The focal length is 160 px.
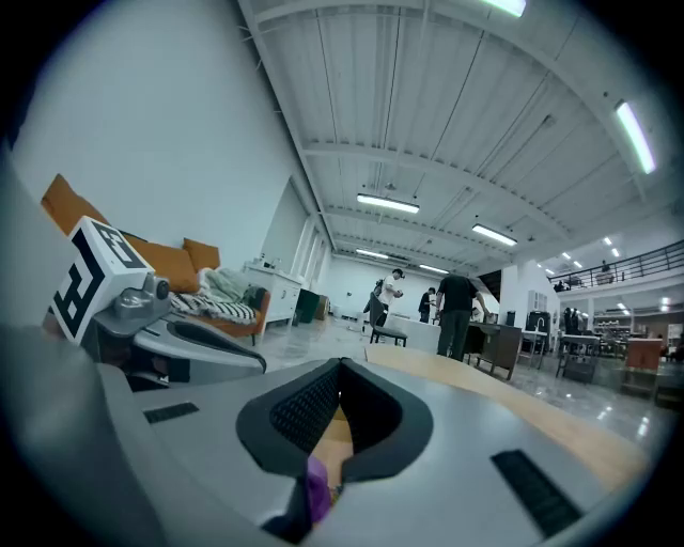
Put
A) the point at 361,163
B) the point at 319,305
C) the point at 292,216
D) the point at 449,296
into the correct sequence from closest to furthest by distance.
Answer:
the point at 449,296 < the point at 361,163 < the point at 292,216 < the point at 319,305

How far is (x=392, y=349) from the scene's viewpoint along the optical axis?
2.362 feet

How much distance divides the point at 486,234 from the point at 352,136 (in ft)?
10.239

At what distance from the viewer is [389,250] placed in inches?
188.54

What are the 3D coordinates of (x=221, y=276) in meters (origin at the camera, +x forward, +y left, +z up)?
(1.136, 0.970, 0.022)

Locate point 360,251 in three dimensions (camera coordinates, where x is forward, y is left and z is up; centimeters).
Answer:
(489.1, -59.4, 83.6)

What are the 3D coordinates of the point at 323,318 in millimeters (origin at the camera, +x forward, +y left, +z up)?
(4425, 505, -1126)

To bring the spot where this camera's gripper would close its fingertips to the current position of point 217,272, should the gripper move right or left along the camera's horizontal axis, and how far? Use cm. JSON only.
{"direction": "left", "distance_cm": 99.3}

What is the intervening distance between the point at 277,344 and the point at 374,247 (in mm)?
3995

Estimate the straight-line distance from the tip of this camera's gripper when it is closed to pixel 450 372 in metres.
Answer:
0.653

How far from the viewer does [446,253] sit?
176.92 inches

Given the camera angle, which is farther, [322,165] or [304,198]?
[304,198]

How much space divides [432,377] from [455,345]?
1990mm

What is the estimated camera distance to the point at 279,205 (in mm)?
2554

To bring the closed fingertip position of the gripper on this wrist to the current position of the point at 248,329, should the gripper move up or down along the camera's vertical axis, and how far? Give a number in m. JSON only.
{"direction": "down", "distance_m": 0.371}

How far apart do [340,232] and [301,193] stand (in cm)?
206.8

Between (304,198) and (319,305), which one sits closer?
(304,198)

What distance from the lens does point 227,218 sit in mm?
1442

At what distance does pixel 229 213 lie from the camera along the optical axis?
1.455 metres

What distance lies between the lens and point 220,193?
1.268m

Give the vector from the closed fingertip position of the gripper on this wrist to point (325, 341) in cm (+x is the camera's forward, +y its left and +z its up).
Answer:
(226.9, 23.7, -90.7)

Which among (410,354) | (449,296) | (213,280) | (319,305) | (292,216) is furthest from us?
(319,305)

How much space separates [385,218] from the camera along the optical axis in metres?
3.788

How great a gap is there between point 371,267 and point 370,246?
0.659m

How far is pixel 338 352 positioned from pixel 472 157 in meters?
3.277

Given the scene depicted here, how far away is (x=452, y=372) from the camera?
1.638ft

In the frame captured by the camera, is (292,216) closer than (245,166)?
No
